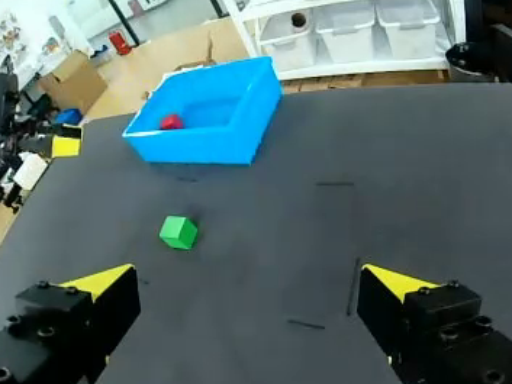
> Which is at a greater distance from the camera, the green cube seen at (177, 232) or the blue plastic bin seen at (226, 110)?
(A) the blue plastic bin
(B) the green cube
(A) the blue plastic bin
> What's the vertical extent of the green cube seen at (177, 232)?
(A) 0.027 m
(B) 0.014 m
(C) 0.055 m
(A) 0.027 m
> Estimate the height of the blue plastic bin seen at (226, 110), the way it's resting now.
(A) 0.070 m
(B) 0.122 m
(A) 0.070 m
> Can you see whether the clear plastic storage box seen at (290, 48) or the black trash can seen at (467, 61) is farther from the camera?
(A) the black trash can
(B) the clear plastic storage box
(B) the clear plastic storage box
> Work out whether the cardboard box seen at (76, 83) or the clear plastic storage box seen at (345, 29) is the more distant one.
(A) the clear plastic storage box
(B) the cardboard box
(B) the cardboard box
